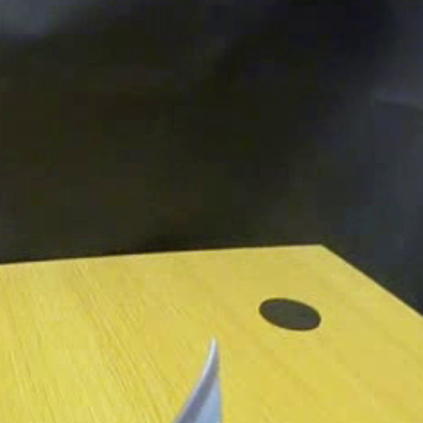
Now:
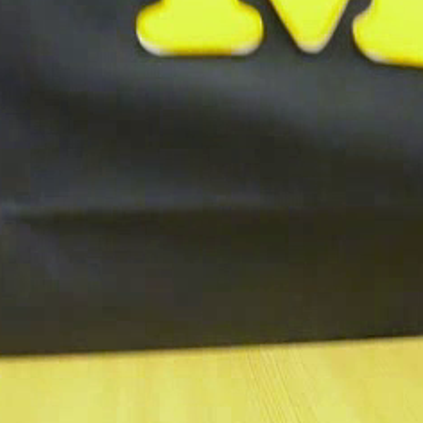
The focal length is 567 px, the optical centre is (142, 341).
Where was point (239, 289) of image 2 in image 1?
out of view
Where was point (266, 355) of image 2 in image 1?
out of view
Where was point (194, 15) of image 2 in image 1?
out of view
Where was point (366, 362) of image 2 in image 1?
out of view
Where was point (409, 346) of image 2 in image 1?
out of view
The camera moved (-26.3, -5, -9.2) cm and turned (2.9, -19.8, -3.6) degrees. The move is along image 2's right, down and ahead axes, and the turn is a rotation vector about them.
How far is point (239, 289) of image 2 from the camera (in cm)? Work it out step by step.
In image 1: out of view, so can't triangulate
Depth by eye ≈ 54.5 cm
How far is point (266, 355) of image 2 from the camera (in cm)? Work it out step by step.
In image 1: out of view, so can't triangulate
Depth by eye ≈ 57.3 cm
